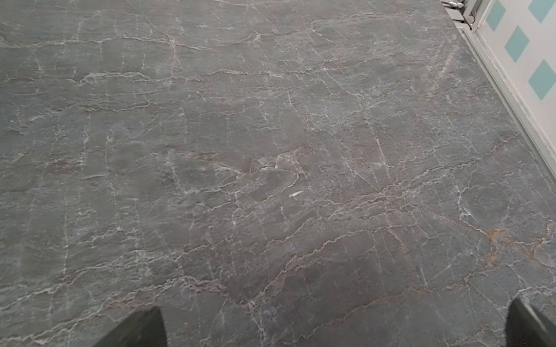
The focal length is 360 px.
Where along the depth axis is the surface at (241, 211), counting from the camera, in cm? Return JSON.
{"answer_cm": 21.1}

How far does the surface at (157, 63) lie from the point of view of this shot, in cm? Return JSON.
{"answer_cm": 27.5}

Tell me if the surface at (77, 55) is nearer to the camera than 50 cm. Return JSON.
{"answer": true}

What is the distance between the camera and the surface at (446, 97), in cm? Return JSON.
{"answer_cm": 28.9}

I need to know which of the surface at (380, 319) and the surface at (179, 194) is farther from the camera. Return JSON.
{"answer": "surface at (179, 194)"}

